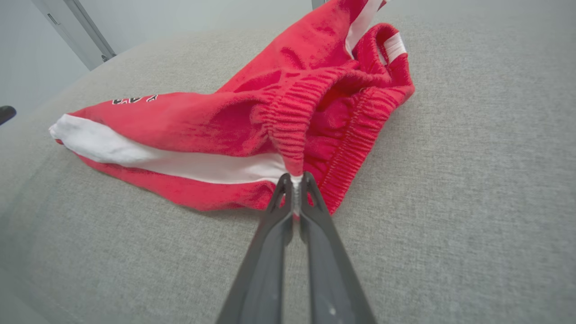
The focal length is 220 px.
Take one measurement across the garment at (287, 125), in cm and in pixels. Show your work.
Real size ~ 21.9 cm
Edge pixels: (143, 187), (409, 73)
Apparent size = sqrt((409 - 143)**2 + (187 - 73)**2) = 289 px
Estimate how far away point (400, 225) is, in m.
0.12
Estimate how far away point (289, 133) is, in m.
0.10
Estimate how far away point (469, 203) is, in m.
0.12
